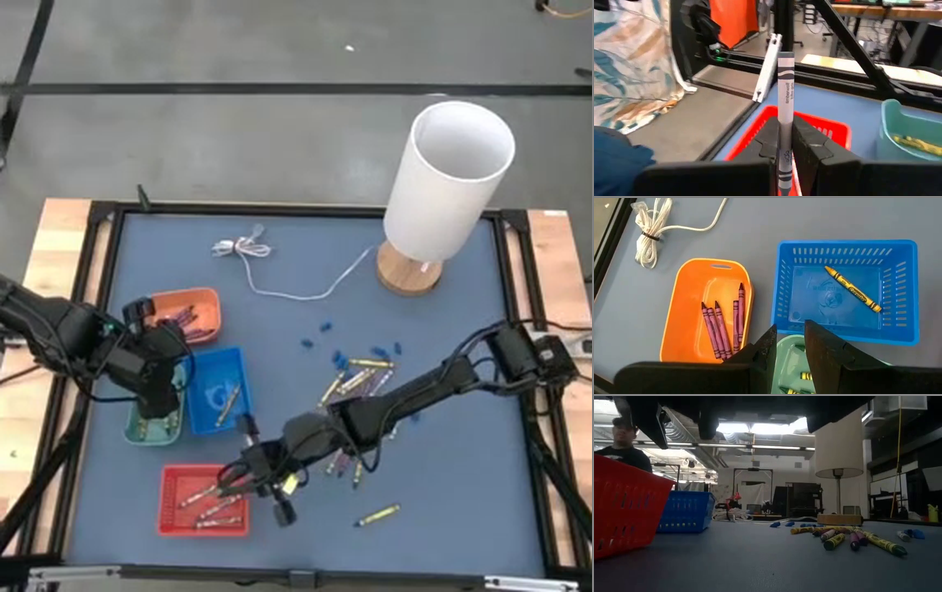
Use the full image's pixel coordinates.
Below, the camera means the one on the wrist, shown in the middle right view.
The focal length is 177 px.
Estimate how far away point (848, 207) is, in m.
0.265
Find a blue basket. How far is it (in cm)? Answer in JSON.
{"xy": [846, 286], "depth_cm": 24.1}
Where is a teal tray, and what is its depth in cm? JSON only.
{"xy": [796, 375], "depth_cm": 24.2}
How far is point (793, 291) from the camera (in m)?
0.260
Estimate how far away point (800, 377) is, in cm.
23.9
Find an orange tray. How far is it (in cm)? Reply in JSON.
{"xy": [695, 301], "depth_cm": 27.0}
